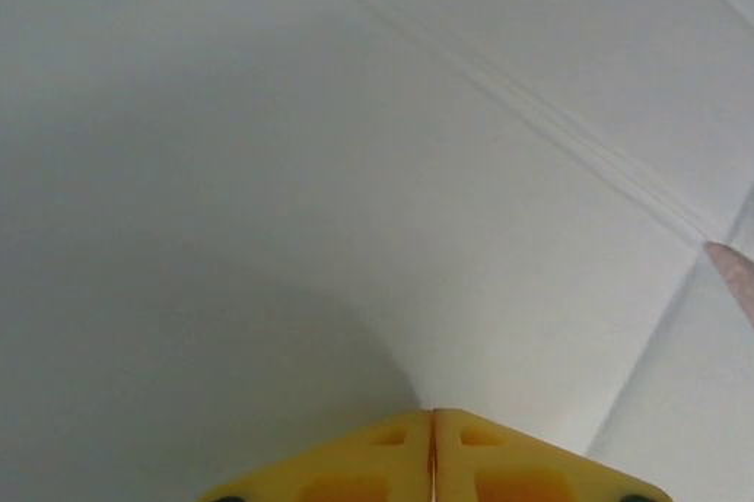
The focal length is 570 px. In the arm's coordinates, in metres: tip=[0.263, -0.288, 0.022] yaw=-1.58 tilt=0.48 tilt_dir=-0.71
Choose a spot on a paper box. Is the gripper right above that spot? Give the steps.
Paper box: pixel (385, 170)
Spot straight below the gripper: (419, 428)
Offset right in the picture: about -0.006 m
Offset up in the picture: about 0.044 m
Picture right, in the arm's axes = (cos(yaw), sin(yaw)) = (cos(-1.58), sin(-1.58)) = (-0.009, -1.000)
Picture up, in the arm's axes = (-sin(yaw), cos(yaw)) = (1.000, -0.009)
Move = offset right * picture right + offset up * picture up = -0.006 * (-0.009, -1.000) + 0.044 * (1.000, -0.009) = (0.044, 0.006) m
Target = tip + move = (0.263, -0.288) + (0.044, 0.006) = (0.307, -0.282) m
Length of the move = sqrt(0.044^2 + 0.006^2) = 0.044 m
Lined up (within 0.02 m)? 0.044 >= 0.02, so no
